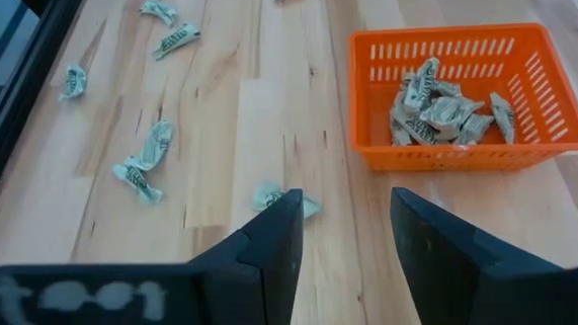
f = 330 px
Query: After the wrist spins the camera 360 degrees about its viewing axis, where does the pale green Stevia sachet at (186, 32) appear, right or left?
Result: left
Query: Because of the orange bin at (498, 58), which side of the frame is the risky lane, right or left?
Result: right
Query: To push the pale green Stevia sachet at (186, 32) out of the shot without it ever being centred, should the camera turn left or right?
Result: right
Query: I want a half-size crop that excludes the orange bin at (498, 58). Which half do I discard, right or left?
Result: right
